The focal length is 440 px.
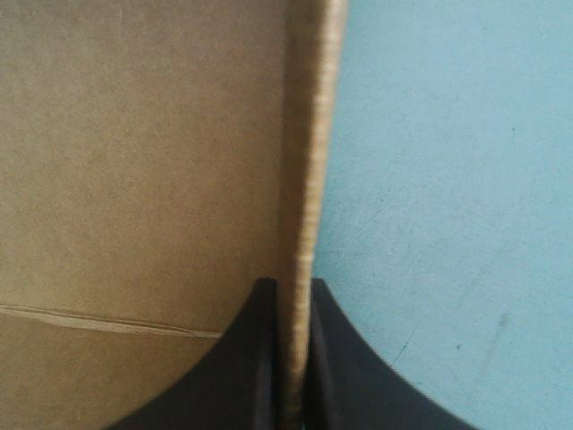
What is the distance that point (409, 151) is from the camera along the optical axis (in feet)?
1.121

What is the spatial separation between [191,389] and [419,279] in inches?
10.97

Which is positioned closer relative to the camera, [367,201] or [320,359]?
[320,359]

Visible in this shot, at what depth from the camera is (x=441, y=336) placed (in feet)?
1.031

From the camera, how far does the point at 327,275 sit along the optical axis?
1.072 feet

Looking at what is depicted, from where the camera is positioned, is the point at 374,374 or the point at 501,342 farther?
the point at 501,342

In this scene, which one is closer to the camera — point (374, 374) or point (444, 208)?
point (374, 374)

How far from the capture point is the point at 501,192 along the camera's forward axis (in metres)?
0.332

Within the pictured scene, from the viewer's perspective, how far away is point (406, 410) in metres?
0.064

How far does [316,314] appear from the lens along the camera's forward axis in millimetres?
96

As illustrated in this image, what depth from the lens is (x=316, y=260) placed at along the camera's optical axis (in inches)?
12.97

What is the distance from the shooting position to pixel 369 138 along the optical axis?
0.345 meters

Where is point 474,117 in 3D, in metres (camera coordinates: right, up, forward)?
(0.146, 0.059, 0.343)

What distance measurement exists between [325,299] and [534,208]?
0.283 metres

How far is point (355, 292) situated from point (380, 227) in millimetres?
51

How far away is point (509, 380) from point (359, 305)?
111 millimetres

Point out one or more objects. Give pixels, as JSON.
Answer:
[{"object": "cover", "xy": [152, 161]}]

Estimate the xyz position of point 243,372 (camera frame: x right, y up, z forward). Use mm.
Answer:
(-7, -30, 75)
